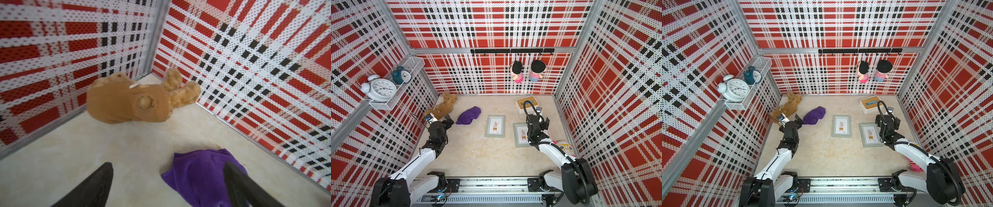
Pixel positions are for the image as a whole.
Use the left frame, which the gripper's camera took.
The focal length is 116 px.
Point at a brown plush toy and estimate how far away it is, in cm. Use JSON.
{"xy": [129, 100], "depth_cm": 26.5}
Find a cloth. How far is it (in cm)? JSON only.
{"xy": [196, 175], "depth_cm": 25.0}
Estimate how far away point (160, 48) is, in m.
0.523
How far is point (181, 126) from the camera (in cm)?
39.5
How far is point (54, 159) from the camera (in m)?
0.221
